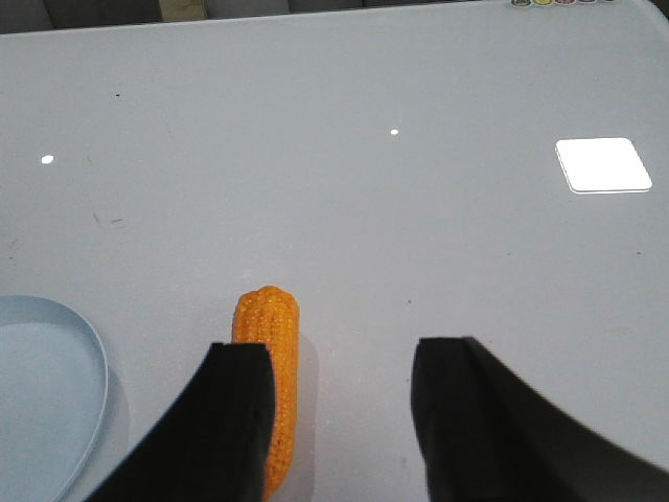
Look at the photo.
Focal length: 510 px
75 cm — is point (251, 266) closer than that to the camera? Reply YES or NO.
YES
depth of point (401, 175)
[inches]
19.6 in
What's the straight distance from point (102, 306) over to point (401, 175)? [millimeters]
289 mm
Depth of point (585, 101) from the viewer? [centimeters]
55.1 cm
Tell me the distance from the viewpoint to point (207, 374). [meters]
0.100 m
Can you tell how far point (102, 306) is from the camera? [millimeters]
418 mm
